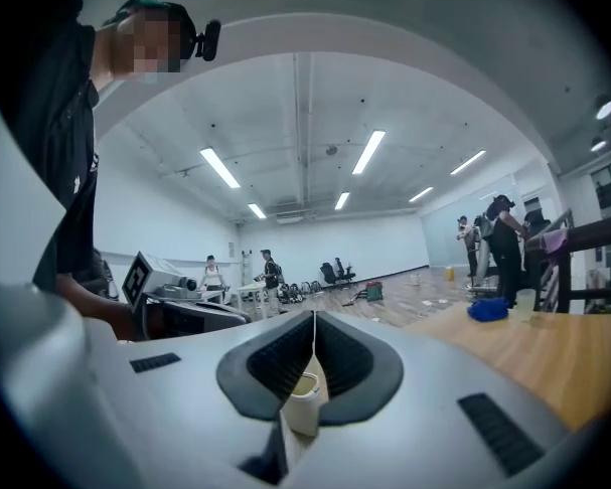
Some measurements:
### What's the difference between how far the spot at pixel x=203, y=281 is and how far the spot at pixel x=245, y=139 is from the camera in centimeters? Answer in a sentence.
The camera's distance to the spot at pixel x=203, y=281 is greater than its distance to the spot at pixel x=245, y=139 by 116 centimeters.

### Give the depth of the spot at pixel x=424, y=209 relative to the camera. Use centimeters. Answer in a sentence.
Measured from the camera, the spot at pixel x=424, y=209 is 563 centimeters away.

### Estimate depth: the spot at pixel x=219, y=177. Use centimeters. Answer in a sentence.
The distance from the camera to the spot at pixel x=219, y=177 is 325 centimeters.

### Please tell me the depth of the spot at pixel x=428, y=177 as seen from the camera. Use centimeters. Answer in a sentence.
The spot at pixel x=428, y=177 has a depth from the camera of 457 centimeters.

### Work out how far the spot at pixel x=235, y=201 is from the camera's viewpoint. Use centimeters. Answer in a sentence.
Looking through the camera, the spot at pixel x=235, y=201 is about 455 centimeters away.

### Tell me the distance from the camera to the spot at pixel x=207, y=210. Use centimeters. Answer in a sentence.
The camera sees the spot at pixel x=207, y=210 at a depth of 406 centimeters.

